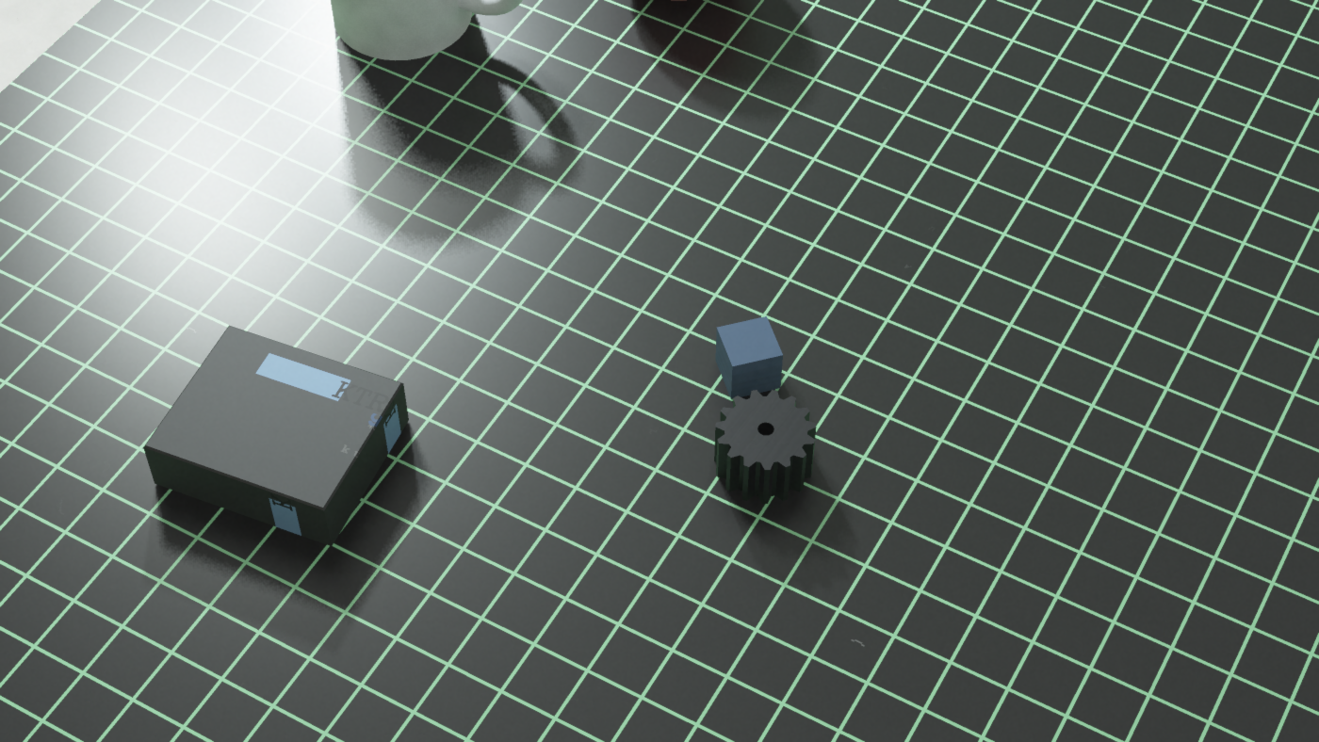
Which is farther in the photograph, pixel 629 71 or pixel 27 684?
pixel 629 71

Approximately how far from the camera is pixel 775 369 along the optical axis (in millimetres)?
903

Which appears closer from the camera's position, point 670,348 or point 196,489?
point 196,489

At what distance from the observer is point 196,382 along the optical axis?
2.892ft

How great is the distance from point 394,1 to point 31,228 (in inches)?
7.83

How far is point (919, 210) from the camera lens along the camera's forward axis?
0.980 metres

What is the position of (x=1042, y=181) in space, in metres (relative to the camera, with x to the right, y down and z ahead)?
(0.178, -0.088, 0.991)

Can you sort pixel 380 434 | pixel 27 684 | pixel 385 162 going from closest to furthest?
pixel 27 684
pixel 380 434
pixel 385 162

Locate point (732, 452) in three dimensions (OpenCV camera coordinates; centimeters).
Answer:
(3.0, 3.3, 86.3)

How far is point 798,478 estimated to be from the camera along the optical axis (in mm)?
873

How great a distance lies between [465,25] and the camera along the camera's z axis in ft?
3.458

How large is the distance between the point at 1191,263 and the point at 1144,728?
0.243 m

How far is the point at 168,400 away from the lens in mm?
909

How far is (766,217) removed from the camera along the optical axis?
0.977 metres

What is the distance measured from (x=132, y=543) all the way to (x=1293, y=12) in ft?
2.031

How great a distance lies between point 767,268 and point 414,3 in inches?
8.58

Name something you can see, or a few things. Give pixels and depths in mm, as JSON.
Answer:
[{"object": "cube", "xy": [748, 357], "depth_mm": 896}]

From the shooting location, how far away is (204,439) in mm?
863
